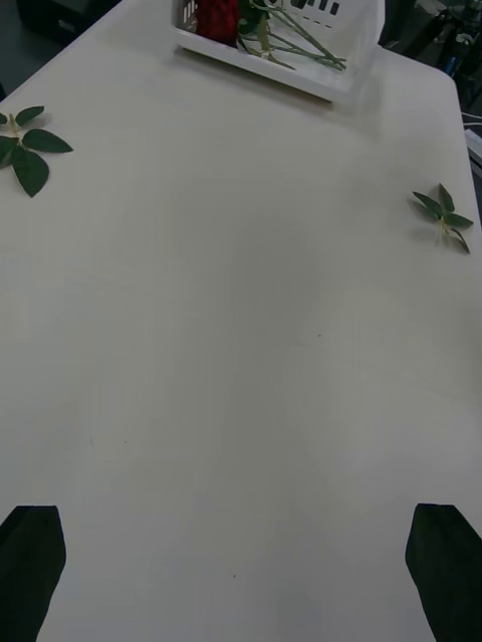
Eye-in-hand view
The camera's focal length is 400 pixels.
am i right that the spot at (227, 25) is further from camera than the spot at (254, 377)
Write 1 for yes and 0 for no.
Answer: 1
Answer this for the image: the spot at (16, 409) closer to the camera than the spot at (59, 23)? Write 1 for yes and 0 for no.
Answer: 1
Judging from the image, how far is the spot at (269, 50) from the spot at (59, 23)?
Answer: Roughly 1.767 m.
how far apart the spot at (16, 409) and the spot at (227, 25)
Answer: Roughly 0.682 m.
If I drew a straight line from the spot at (313, 406) to the spot at (125, 285), how long would it be?
Answer: Roughly 0.233 m.
Of the spot at (269, 50) and the spot at (125, 285), which sits deeper in the scene?
Answer: The spot at (269, 50).
the depth at the spot at (313, 406)?
Answer: Roughly 0.393 m.
